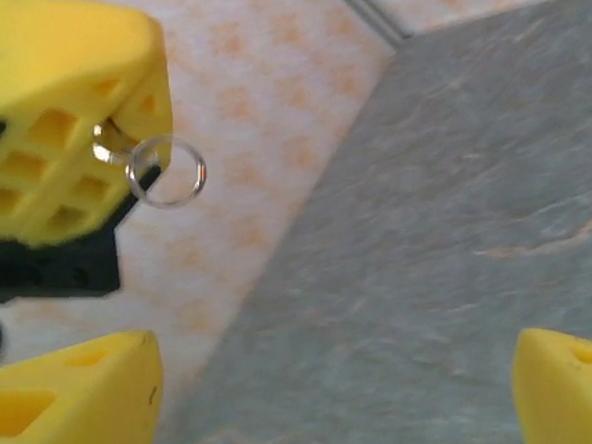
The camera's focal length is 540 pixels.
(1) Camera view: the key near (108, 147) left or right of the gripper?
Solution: I'm going with left.
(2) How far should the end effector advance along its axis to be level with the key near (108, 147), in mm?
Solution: Still 47 mm.
